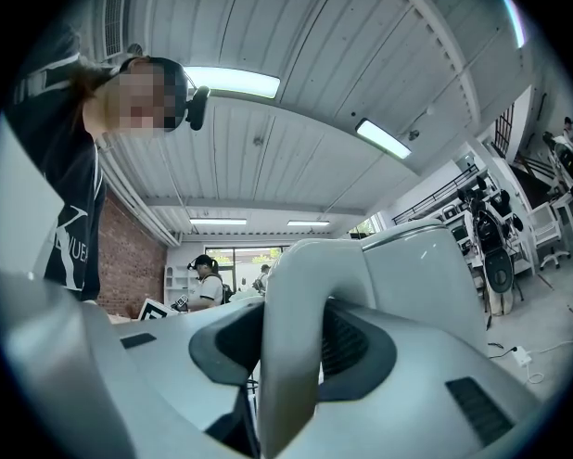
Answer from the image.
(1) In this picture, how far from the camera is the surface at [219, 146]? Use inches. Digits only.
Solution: 68.4
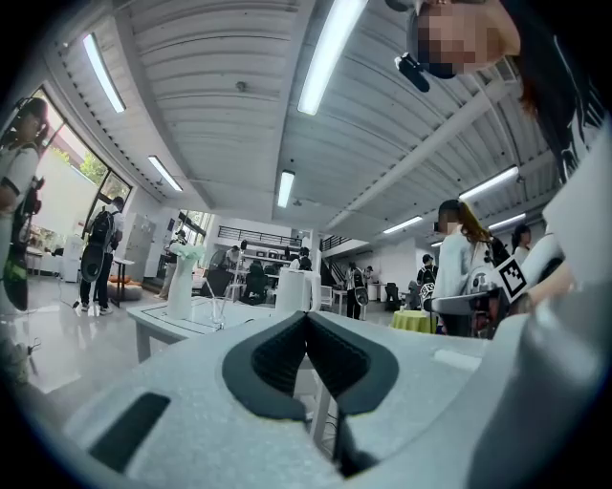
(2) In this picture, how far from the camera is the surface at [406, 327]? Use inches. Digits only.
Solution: 51.5
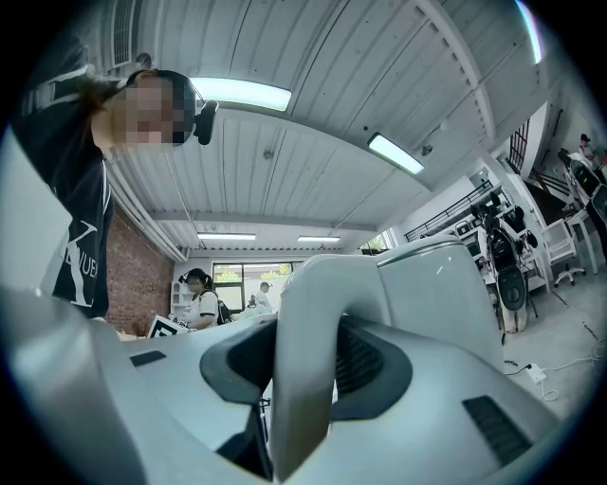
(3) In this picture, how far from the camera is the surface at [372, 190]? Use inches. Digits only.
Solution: 108.6
